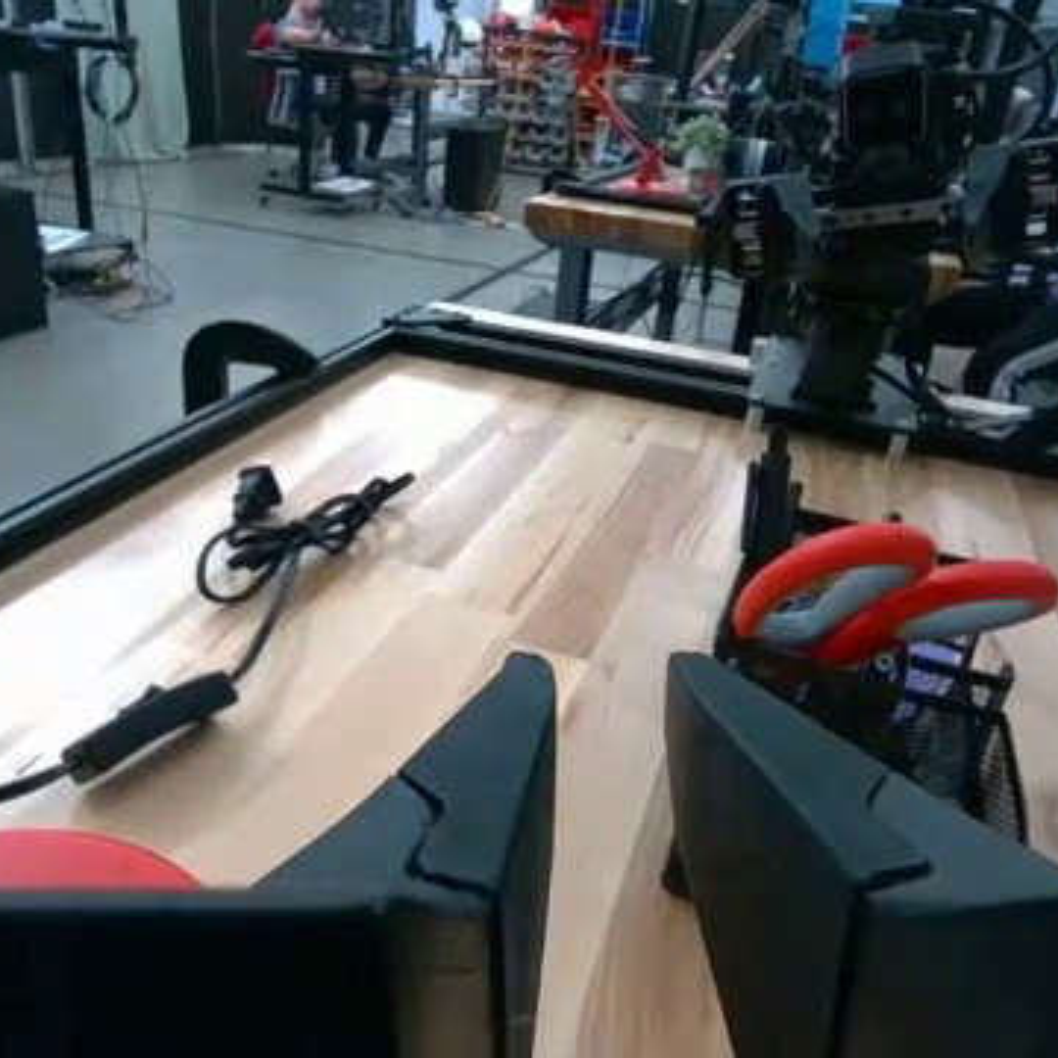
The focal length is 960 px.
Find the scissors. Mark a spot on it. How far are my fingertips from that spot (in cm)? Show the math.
Where the fingertips would meet: pixel (623, 703), depth ≈ 11.0 cm
Scissors: pixel (897, 601), depth ≈ 24.2 cm
Forward = object depth - fingertip depth = 24.2 - 11.0 = 13.2 cm
Right of the fingertips ≈ 8.2 cm
Down from the fingertips ≈ -0.3 cm
Total distance = sqrt(forward^2 + right^2 + down^2) = sqrt(13.2^2 + 8.2^2 + (-0.3)^2) = 15.5 cm
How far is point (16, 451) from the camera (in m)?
2.610
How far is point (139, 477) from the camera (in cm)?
54.8
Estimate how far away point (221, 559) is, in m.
0.477
